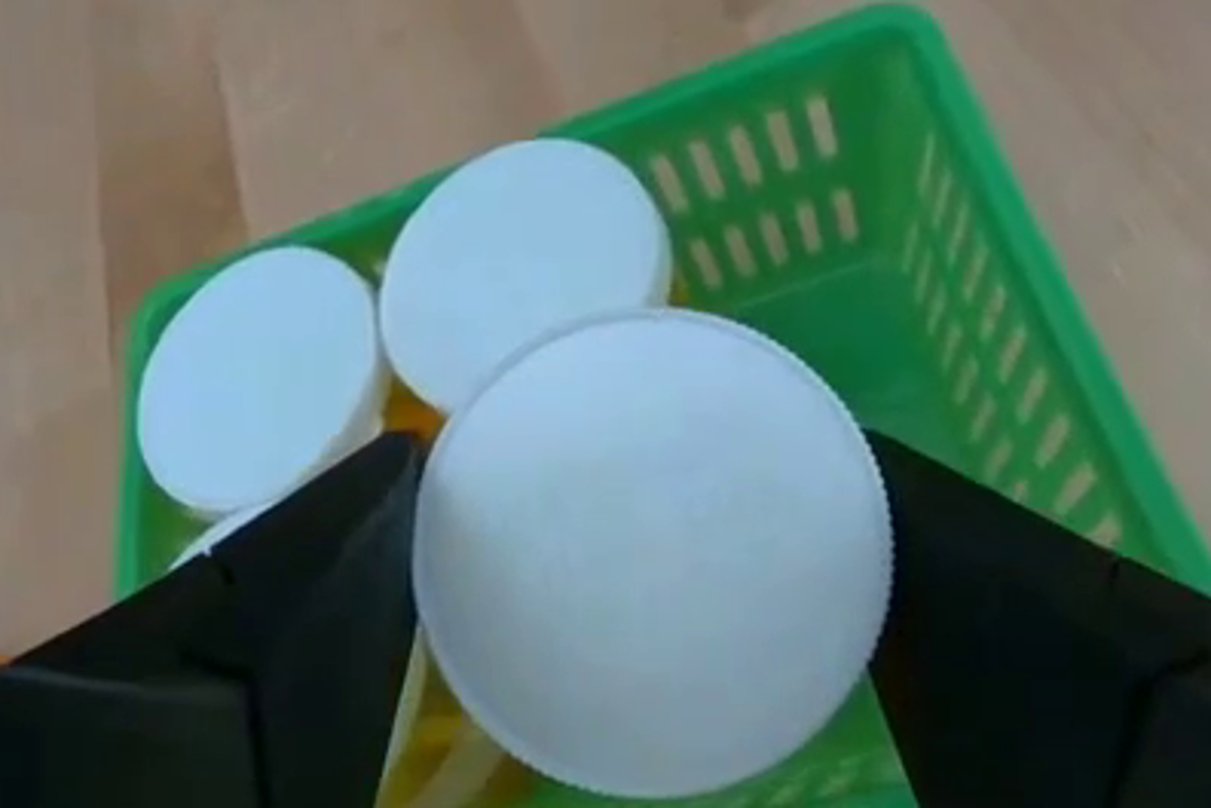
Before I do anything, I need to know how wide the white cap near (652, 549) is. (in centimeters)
I'd say 4.3 centimeters.

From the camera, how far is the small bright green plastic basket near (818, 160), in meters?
0.176 meters or so.

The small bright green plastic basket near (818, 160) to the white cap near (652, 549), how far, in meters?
I get 0.107 meters.

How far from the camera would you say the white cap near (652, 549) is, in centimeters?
Roughly 8.8 centimeters from the viewpoint.

